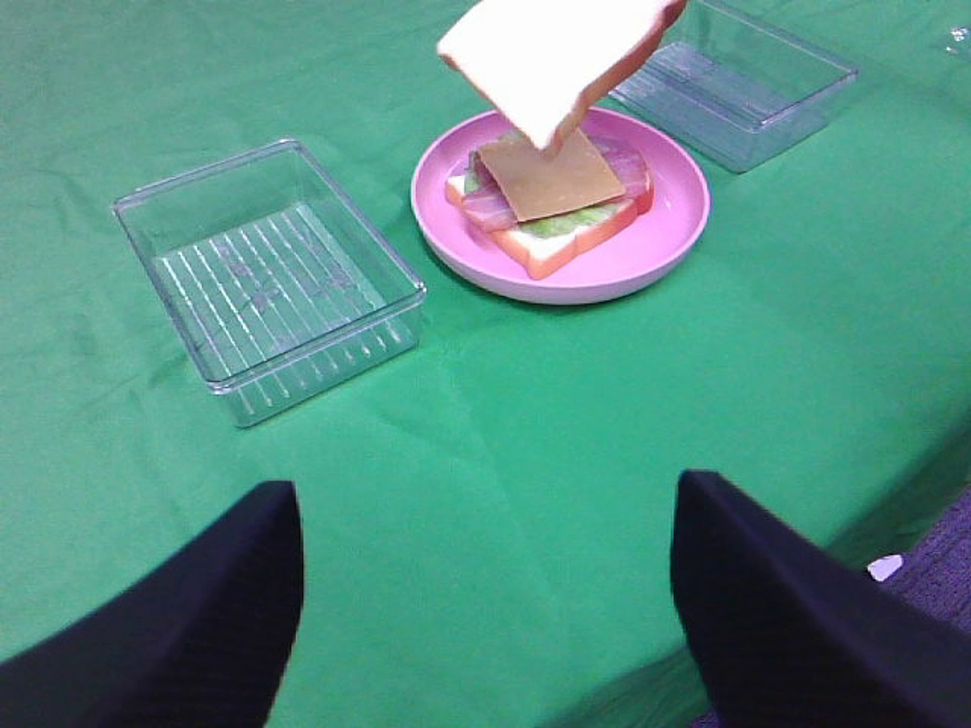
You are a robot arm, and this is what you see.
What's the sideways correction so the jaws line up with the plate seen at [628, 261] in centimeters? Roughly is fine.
Roughly 11 cm right.
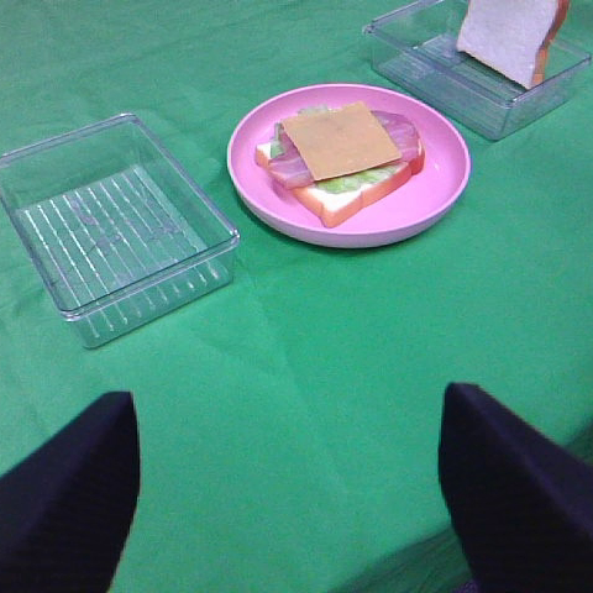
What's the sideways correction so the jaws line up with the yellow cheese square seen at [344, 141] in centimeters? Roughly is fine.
Roughly 6 cm right.
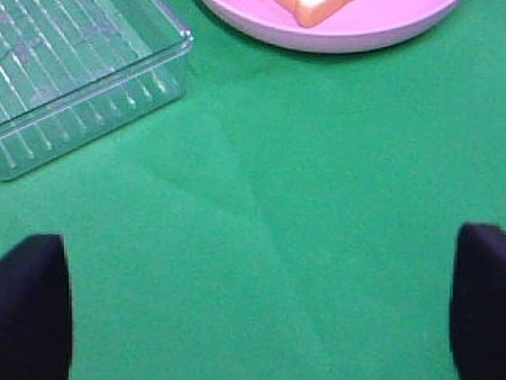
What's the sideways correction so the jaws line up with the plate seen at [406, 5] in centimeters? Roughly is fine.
Roughly 11 cm right.
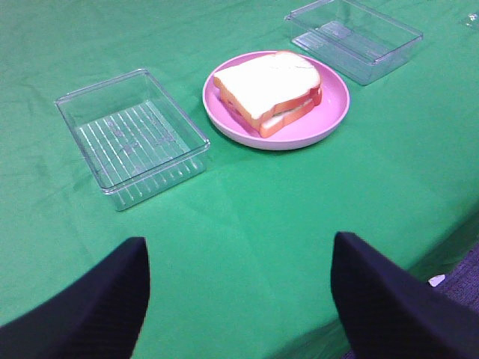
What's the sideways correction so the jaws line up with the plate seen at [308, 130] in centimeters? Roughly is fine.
Roughly 11 cm right.
